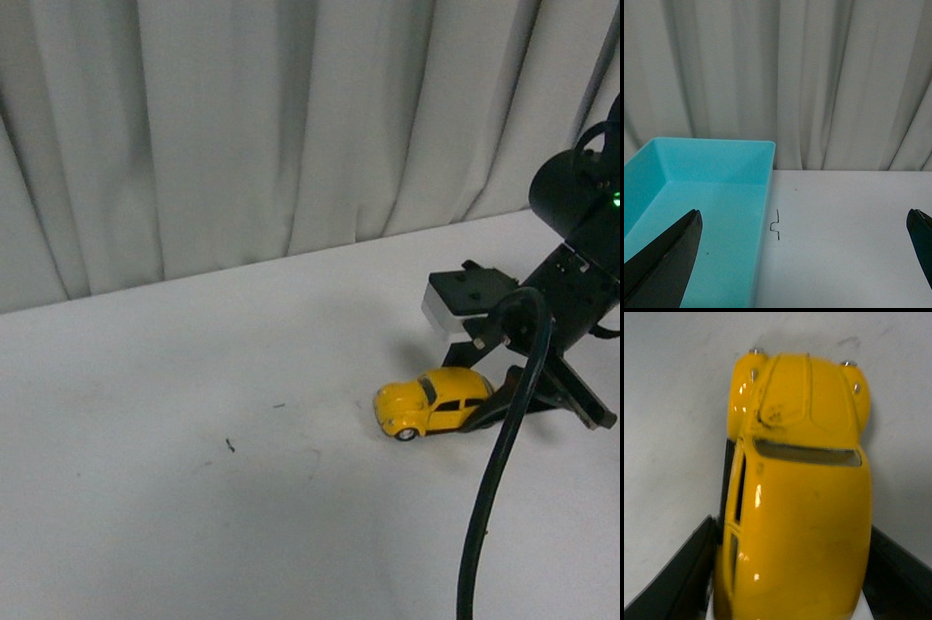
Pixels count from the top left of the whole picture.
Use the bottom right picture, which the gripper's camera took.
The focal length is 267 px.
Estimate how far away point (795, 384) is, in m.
0.08
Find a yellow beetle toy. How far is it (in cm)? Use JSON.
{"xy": [799, 486], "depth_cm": 7.1}
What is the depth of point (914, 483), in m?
0.11
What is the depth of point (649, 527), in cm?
10.9
